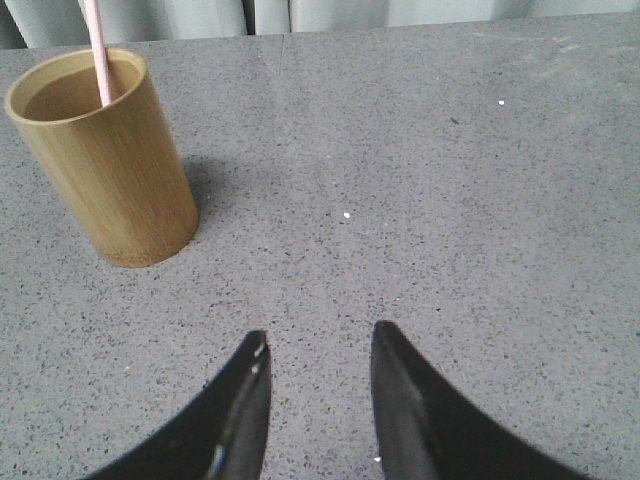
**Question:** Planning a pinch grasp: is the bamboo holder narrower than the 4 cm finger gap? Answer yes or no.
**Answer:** no

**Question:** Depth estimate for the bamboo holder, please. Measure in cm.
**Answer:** I'd estimate 28.4 cm.

